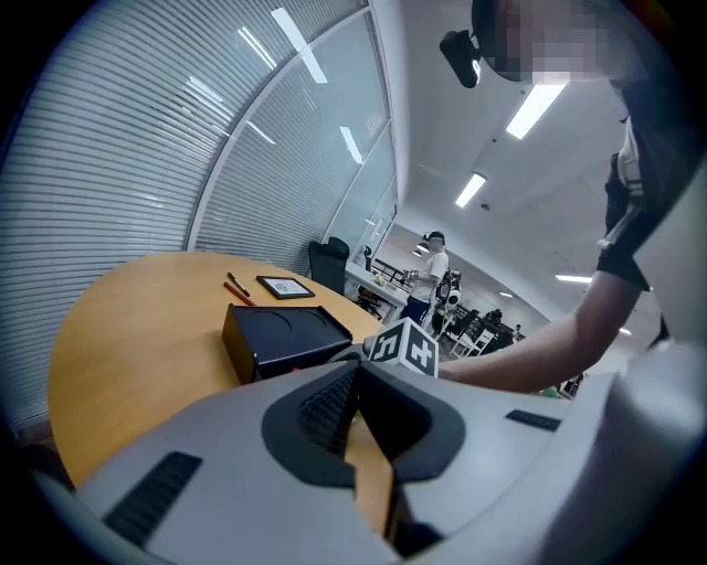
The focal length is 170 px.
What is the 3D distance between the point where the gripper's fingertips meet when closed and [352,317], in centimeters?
62.1

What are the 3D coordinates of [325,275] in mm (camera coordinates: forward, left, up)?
(1464, 268, 55)

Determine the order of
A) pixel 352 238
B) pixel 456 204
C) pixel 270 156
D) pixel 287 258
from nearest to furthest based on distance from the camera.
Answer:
pixel 270 156 → pixel 287 258 → pixel 352 238 → pixel 456 204

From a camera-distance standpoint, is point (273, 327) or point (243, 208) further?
point (243, 208)

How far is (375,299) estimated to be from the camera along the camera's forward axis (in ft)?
9.009

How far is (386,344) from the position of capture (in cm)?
19.5

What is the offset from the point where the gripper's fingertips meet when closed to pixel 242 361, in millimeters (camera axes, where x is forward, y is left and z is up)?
(105, 183, -71)

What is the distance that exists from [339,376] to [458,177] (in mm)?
3765

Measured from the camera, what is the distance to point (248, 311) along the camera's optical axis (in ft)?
0.951

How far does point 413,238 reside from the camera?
14.262 ft

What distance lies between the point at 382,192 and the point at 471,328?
3.902 m

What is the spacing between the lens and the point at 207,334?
25.6cm

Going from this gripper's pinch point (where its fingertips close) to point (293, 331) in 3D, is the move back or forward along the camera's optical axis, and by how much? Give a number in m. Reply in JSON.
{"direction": "forward", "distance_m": 0.204}

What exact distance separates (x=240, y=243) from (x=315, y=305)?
22.22 inches

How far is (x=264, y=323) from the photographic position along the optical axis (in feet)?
0.944

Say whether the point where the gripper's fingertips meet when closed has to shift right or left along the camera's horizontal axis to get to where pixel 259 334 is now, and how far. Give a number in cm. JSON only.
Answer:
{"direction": "left", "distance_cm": 17.2}

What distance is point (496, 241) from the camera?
342.8cm

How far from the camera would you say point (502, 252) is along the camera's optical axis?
3546mm

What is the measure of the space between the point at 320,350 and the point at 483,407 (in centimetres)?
30.1

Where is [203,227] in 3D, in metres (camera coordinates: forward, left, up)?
(0.553, 0.652, 0.231)

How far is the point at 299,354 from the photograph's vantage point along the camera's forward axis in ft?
0.870

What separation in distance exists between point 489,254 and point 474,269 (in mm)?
590

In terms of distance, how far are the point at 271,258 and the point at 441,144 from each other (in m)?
3.064

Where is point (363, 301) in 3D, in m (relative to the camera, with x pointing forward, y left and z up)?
(2.715, -0.139, -0.334)

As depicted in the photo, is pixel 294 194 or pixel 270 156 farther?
pixel 294 194

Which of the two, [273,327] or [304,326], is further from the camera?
[304,326]

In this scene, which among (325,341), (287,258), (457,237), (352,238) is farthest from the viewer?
(457,237)
